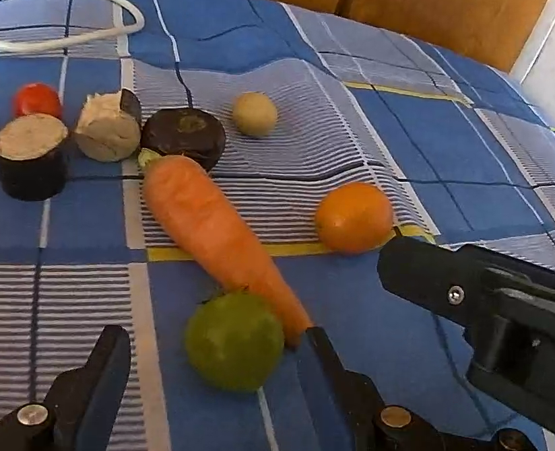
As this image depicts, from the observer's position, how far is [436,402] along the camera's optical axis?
6.08 inches

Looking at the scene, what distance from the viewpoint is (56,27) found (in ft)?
0.794

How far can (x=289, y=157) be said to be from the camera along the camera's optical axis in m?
0.235

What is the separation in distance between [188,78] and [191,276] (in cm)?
15.0

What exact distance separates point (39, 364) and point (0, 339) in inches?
0.71

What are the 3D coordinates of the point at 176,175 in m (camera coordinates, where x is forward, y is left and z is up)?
(0.164, 0.041, 0.021)

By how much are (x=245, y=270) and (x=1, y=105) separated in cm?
16.5

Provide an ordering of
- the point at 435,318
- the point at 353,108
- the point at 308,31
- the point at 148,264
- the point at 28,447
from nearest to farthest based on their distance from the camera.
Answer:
the point at 28,447 → the point at 148,264 → the point at 435,318 → the point at 353,108 → the point at 308,31

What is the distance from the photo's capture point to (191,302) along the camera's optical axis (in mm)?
156

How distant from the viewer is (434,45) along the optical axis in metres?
0.525

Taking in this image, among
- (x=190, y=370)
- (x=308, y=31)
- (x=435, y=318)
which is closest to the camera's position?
(x=190, y=370)

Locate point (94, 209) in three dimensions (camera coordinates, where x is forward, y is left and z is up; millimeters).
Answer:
(171, 80, 7)

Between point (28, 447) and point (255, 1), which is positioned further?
point (255, 1)

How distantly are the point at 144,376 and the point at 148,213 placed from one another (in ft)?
0.253

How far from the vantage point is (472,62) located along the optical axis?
497 mm

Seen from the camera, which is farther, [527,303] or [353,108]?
[353,108]

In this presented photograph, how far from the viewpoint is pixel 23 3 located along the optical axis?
10.33 inches

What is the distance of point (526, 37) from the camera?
0.564 metres

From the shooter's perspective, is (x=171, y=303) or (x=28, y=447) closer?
(x=28, y=447)

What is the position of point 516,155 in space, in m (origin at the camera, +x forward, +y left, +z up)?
(0.345, -0.231, 0.065)

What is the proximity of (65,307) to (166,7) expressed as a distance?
28.7cm

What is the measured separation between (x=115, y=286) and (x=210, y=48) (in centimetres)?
20.9

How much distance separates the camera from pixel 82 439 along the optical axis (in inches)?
2.71
